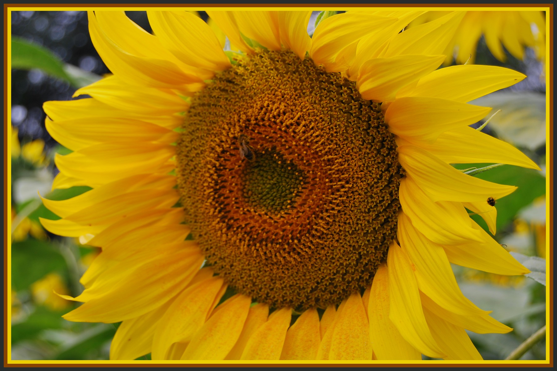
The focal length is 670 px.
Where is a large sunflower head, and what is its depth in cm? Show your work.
Pixel: (282, 187)
Edges: (62, 174), (506, 194)
Span in pixels = √((506 − 62)² + (194 − 174)²) = 444 px
Real span ≈ 26.4 cm
Distance from the camera = focal length × real span ÷ span in pixels = 670 × 26.4 ÷ 444 = 39.8 cm
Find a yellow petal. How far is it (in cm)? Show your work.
Pixel: (136, 286)
Edges: (66, 318), (201, 256)
Span in pixels = √((201 − 66)² + (318 − 256)²) = 149 px
Real span ≈ 9.4 cm
Distance from the camera = focal length × real span ÷ span in pixels = 670 × 9.4 ÷ 149 = 42.3 cm
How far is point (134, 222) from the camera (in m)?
0.44
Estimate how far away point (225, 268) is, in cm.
43.1
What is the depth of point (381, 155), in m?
0.38
